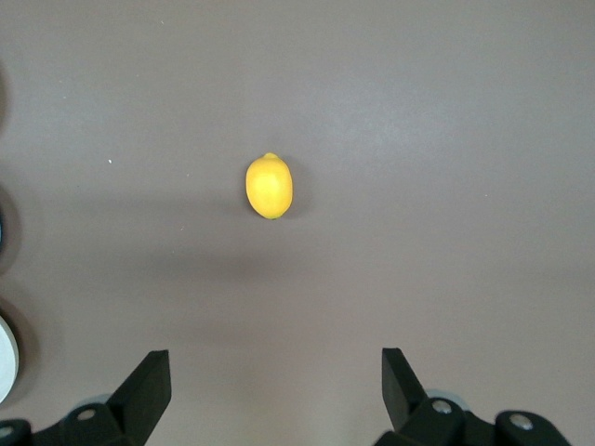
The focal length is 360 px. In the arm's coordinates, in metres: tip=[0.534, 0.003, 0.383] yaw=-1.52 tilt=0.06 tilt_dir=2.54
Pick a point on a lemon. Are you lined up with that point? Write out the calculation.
Lemon: pixel (270, 185)
Spot straight below the gripper: (300, 221)
Offset right in the picture ~ -0.038 m
Offset up in the picture ~ 0.058 m
Picture right, in the arm's axes = (cos(yaw), sin(yaw)) = (cos(-1.52), sin(-1.52)) = (0.051, -0.999)
Picture up, in the arm's axes = (-sin(yaw), cos(yaw)) = (0.999, 0.051)
Move = offset right * picture right + offset up * picture up = -0.038 * (0.051, -0.999) + 0.058 * (0.999, 0.051) = (0.056, 0.041) m
Target = tip + move = (0.534, 0.003) + (0.056, 0.041) = (0.590, 0.044) m
Distance to move = sqrt(0.056**2 + 0.041**2) = 0.069 m
Lined up (within 0.02 m)? 0.069 >= 0.02, so no
